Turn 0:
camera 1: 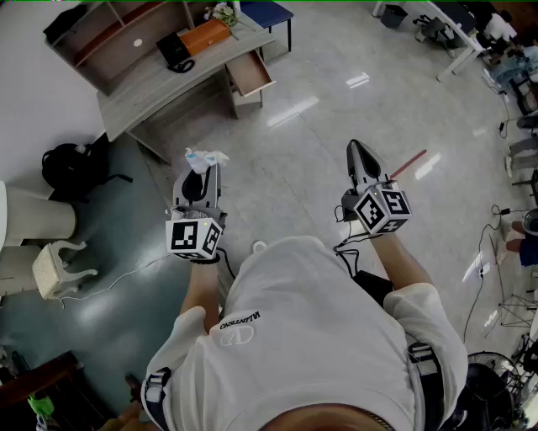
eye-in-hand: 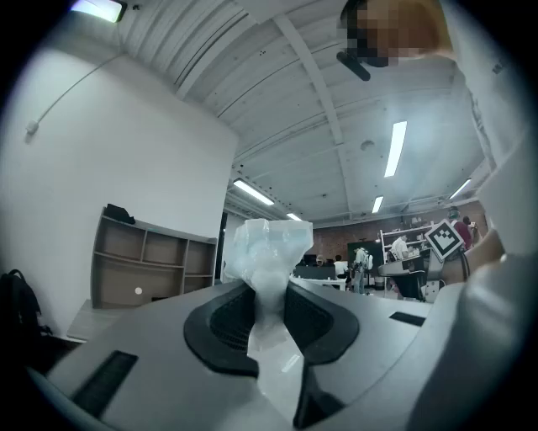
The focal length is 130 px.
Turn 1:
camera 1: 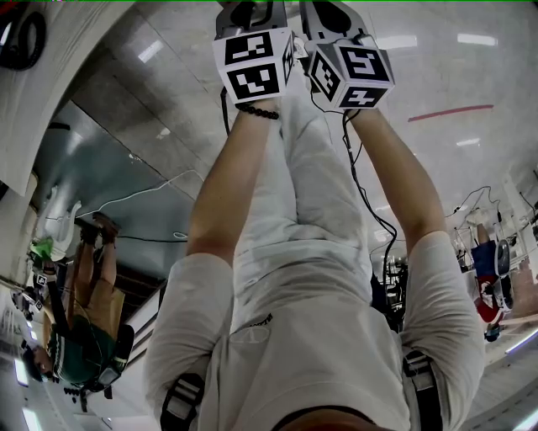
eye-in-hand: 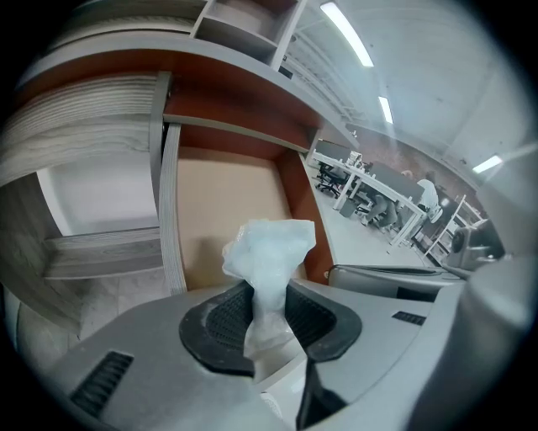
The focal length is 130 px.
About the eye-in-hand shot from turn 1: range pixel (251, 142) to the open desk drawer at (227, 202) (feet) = 0.4
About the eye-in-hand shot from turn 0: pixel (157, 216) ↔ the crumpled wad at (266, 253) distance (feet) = 3.5
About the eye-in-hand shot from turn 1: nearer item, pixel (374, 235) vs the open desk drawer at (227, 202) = open desk drawer at (227, 202)
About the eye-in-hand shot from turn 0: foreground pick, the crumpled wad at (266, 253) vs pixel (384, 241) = crumpled wad at (266, 253)
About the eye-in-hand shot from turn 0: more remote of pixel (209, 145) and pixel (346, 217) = pixel (346, 217)
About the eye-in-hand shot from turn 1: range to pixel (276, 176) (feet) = 0.8
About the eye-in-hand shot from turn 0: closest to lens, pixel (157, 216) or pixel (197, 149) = pixel (157, 216)
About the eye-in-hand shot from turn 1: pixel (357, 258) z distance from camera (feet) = 4.0
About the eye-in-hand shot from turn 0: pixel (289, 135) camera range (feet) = 5.7
